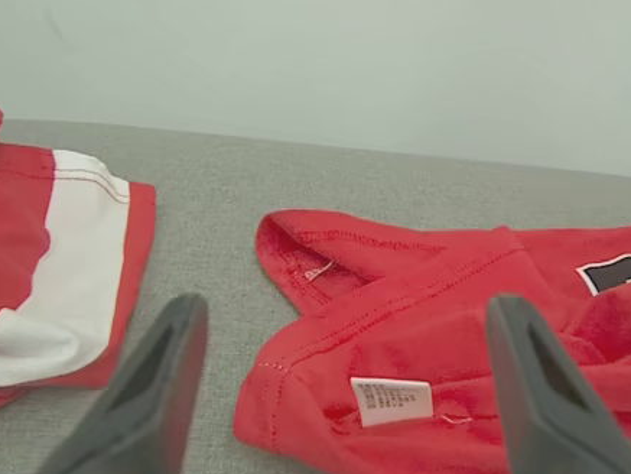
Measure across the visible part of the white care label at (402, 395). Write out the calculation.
True size ≈ 2.4 cm
Opposite edges: (359, 402), (430, 391)
Size in pixels = √((430 - 359)² + (402 - 391)²) = 72 px
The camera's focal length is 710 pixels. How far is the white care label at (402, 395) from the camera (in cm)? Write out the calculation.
Distance = focal length × true size / size in pixels = 710 × 2.4 / 72 = 23.7 cm
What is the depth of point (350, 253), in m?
0.322
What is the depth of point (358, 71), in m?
0.638
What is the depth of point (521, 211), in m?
0.419
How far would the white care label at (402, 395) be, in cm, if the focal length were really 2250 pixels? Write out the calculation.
Distance = focal length × true size / size in pixels = 2250 × 2.4 / 72 = 75.0 cm
